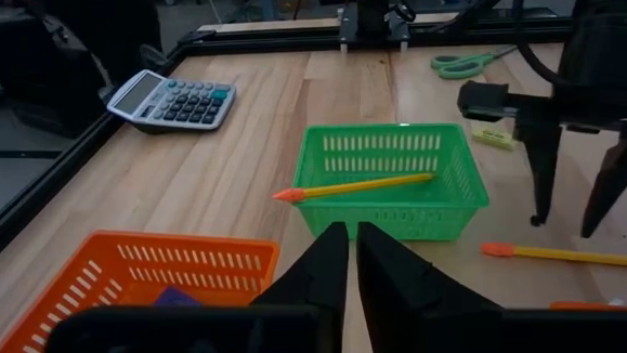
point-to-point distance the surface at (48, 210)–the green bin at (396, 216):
14.5 inches
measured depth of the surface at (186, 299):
10.7 inches
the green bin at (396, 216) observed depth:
10.9 inches
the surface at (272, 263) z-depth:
9.4 inches
